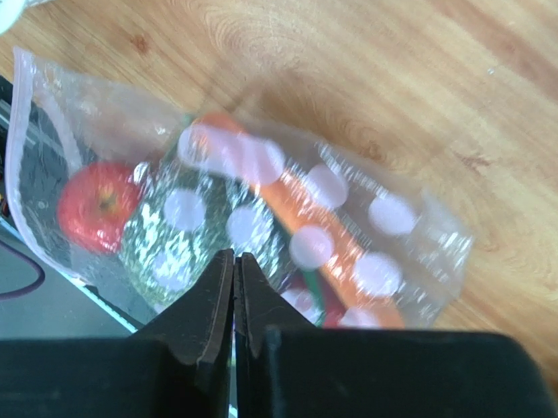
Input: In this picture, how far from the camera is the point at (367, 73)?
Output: 11.9 inches
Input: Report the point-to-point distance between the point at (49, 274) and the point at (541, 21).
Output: 20.0 inches
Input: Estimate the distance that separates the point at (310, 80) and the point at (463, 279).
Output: 7.5 inches
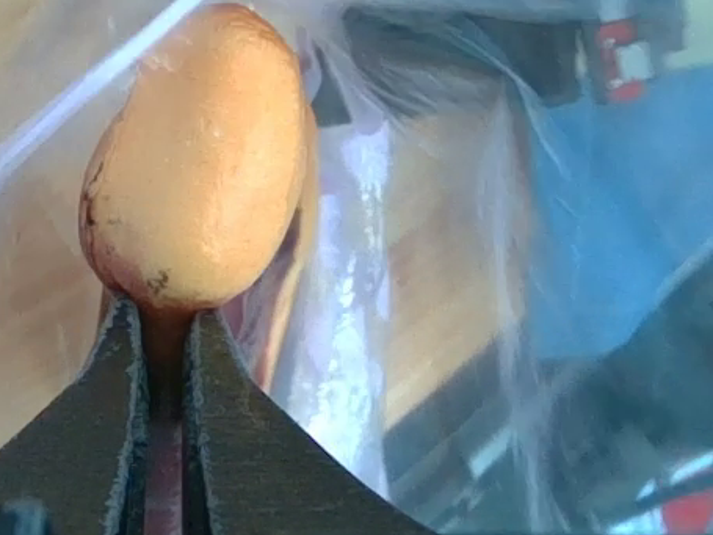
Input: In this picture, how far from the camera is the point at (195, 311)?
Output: 5.0 inches
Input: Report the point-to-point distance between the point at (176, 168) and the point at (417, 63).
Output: 6.7 inches
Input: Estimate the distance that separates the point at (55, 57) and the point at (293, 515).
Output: 10.4 inches
